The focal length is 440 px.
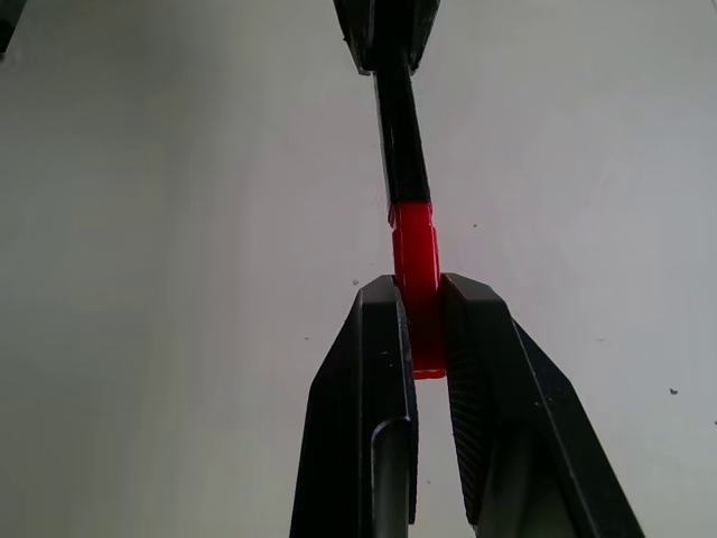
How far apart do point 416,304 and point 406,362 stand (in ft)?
0.093

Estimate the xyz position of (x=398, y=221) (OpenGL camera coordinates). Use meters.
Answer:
(0.010, 0.011, -0.100)

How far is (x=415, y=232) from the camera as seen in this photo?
0.325 feet

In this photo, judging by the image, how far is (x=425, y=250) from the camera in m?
0.098

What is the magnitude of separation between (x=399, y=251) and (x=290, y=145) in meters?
0.106

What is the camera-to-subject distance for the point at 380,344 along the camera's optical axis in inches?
2.75

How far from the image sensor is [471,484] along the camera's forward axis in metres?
0.071

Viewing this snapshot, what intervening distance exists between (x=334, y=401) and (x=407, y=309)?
35 millimetres

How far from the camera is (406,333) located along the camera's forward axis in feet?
0.251

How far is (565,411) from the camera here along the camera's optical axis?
0.062 metres

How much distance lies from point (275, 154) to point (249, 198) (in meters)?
0.024

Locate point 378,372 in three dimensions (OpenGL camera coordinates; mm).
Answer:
(4, -15, -65)

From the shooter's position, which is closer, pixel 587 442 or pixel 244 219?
pixel 587 442

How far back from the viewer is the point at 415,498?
2.60 inches

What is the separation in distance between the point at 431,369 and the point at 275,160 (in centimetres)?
12.1

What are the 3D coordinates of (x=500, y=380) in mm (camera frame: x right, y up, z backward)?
(21, -16, -64)

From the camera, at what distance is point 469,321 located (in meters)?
0.074

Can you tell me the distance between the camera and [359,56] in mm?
117
